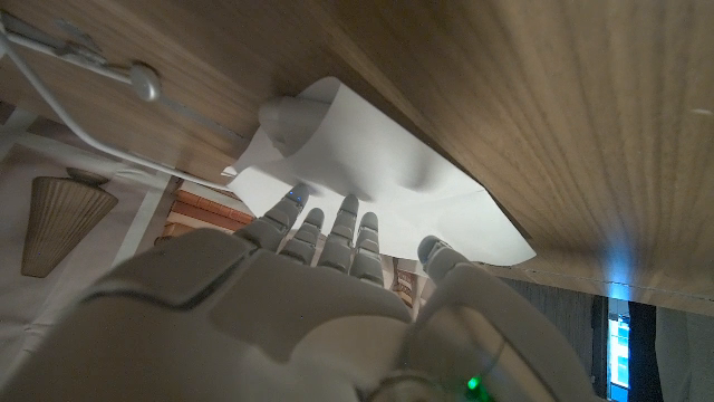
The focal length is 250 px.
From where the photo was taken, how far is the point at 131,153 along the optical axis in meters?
0.371

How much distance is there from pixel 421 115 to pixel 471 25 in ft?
0.156

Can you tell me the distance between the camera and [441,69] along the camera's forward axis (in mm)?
95

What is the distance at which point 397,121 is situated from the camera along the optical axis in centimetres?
13.2

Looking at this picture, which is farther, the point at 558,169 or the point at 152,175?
the point at 152,175

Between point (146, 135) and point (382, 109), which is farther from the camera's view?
point (146, 135)

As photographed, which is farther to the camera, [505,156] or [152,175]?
[152,175]

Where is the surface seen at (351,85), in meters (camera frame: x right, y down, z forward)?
(-0.005, -0.053, 0.115)

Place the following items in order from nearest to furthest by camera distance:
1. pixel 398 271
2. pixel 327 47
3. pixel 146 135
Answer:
pixel 327 47
pixel 146 135
pixel 398 271

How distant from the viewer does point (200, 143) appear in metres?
0.247

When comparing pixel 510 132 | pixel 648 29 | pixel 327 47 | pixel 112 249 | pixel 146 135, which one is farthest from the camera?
pixel 112 249

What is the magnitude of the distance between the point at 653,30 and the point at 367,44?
0.081 m

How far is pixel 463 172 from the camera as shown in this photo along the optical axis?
6.52 inches

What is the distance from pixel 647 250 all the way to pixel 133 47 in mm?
398

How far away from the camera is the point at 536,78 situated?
0.290ft

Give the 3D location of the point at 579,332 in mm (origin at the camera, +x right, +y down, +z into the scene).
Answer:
(1235, 640, 1405)

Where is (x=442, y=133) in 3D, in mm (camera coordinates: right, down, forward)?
(43, -38, 133)

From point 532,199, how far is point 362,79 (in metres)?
0.150

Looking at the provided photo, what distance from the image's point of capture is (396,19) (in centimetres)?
8.1

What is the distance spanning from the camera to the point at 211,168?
335 millimetres

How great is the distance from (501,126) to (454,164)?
0.148ft

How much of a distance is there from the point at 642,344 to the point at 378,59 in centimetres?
181.0

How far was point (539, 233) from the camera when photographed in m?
0.250
